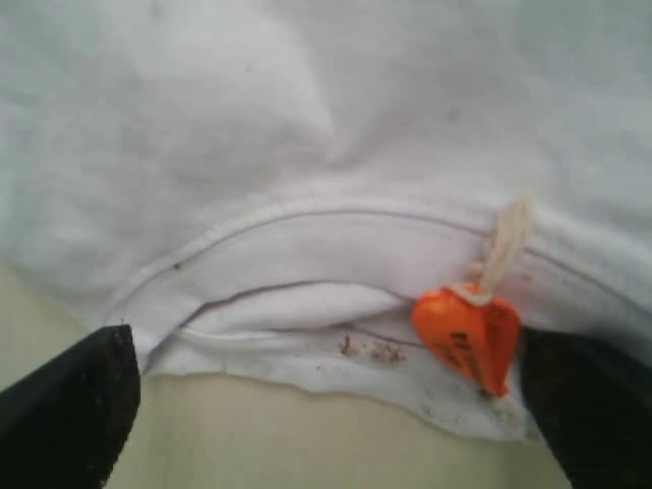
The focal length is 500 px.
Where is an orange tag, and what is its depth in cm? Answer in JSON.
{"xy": [474, 338], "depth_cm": 10.9}
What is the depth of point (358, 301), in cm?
12.2
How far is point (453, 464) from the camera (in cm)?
14.2
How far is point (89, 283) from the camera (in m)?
0.150
